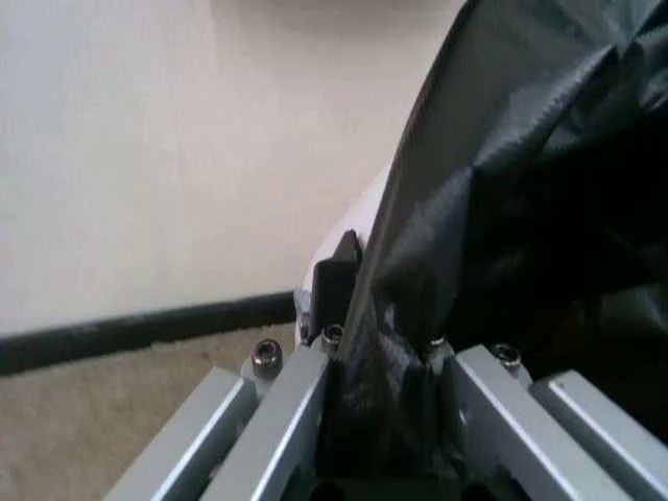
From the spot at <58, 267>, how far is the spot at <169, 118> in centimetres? Approximately 21.6 cm
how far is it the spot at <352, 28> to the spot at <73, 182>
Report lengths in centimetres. Approximately 34.9 cm
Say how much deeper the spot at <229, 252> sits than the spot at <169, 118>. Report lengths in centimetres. Approximately 10.9 cm
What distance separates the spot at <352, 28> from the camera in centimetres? Approximately 39.0 cm
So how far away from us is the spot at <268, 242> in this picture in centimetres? Approximately 50.4 cm
